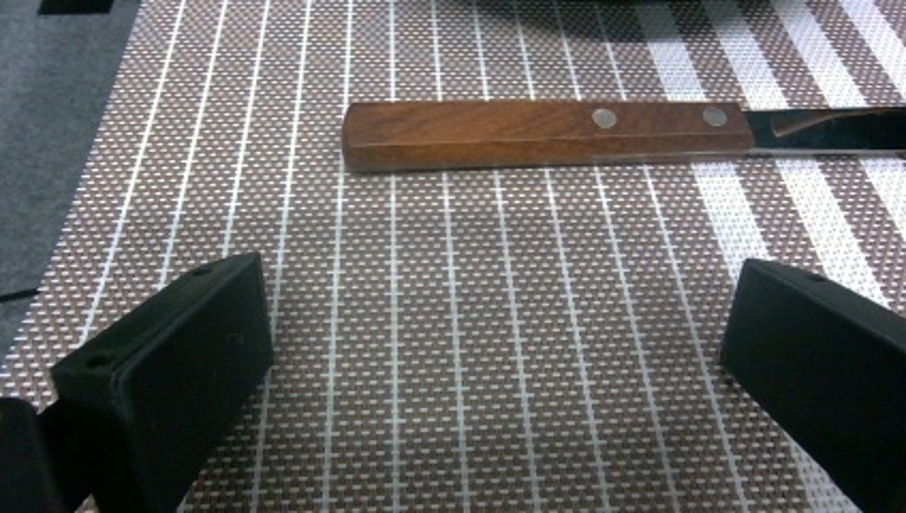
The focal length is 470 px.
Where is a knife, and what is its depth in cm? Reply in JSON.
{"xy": [407, 135], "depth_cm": 11.0}
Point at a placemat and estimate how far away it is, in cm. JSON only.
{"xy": [498, 379], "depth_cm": 9.4}
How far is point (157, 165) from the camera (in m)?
0.115
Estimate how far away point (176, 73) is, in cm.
12.8
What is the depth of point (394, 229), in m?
0.109
